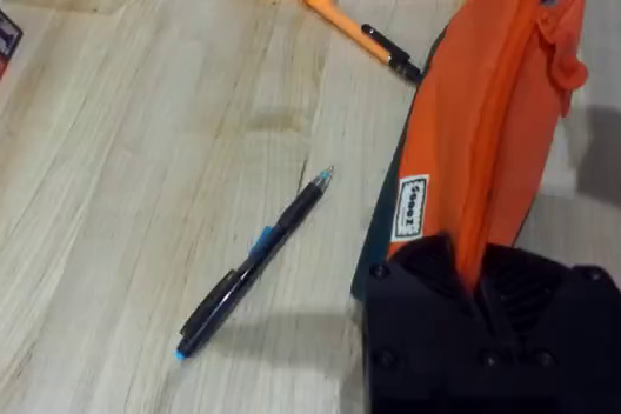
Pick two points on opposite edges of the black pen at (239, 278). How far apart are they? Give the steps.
True span ≈ 14.7 cm
Opposite edges: (177, 355), (332, 166)
Span in the image = √((332 - 177)² + (355 - 166)²) = 244 px
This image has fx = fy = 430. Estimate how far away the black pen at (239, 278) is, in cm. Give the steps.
Distance from the camera = focal length · true span / span in the image = 430 · 14.7 / 244 = 25.9 cm
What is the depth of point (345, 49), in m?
0.324
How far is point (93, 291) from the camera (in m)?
0.265
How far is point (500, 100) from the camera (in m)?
0.188
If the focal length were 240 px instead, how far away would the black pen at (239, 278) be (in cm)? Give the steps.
Distance from the camera = focal length · true span / span in the image = 240 · 14.7 / 244 = 14.5 cm
